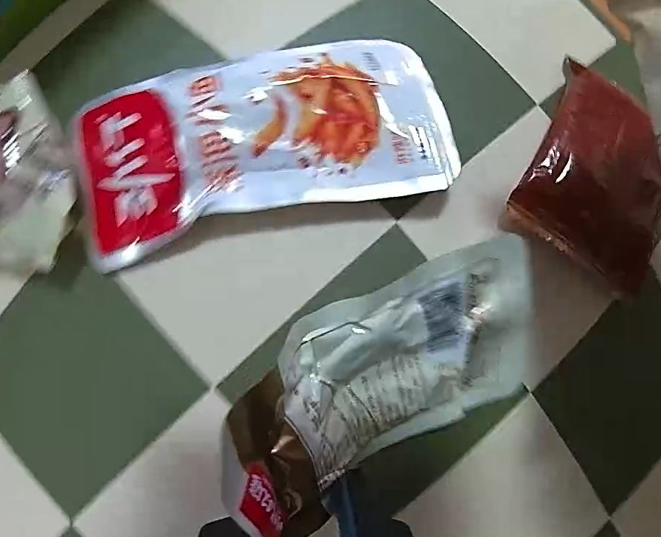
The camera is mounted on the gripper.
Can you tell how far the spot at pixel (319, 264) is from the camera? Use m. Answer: In this image, the depth of the spot at pixel (319, 264) is roughly 0.146 meters.
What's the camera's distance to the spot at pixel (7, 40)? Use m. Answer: From the viewpoint of this photo, the spot at pixel (7, 40) is 0.141 meters away.
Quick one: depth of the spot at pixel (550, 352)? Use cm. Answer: From where the picture was taken, the spot at pixel (550, 352) is about 14.9 centimeters away.
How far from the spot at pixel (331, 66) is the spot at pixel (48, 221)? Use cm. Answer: The distance of the spot at pixel (48, 221) from the spot at pixel (331, 66) is about 11.5 centimeters.
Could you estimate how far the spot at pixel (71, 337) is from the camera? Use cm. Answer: The depth of the spot at pixel (71, 337) is 13.9 centimeters.
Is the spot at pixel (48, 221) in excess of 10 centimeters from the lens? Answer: Yep.
